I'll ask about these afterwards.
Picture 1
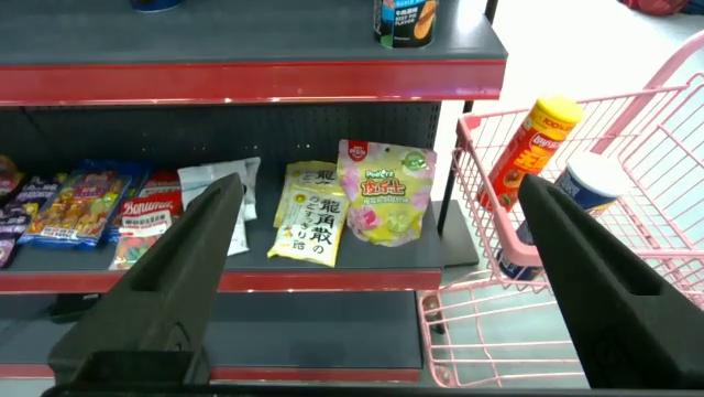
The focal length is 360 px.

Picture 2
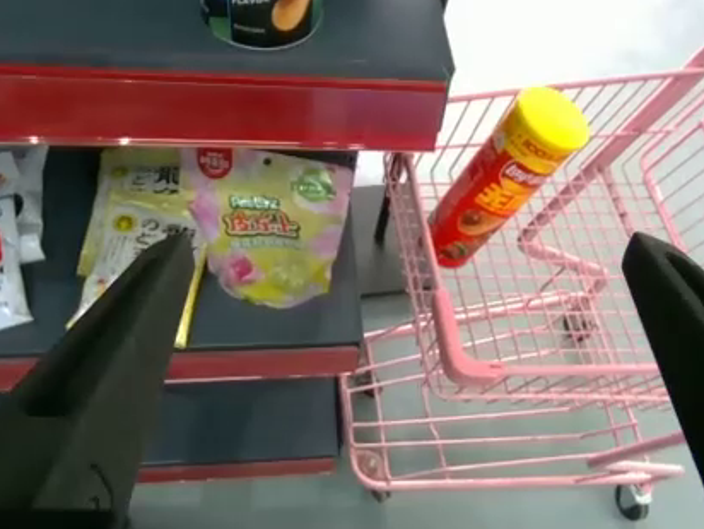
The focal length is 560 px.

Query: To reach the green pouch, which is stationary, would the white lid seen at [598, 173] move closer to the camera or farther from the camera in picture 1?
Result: Farther.
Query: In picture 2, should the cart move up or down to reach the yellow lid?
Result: Up.
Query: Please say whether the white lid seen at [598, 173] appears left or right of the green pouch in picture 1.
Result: Right.
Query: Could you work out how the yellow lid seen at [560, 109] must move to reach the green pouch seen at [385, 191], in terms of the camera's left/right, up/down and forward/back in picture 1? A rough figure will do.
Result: 0.23 m to the left; 0.11 m down; 0.14 m forward.
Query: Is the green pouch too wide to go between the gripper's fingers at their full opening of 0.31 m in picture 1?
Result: No.
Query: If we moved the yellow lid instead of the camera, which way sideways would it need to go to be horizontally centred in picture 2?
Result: Left.
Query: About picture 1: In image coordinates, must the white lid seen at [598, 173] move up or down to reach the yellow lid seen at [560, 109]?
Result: Up.
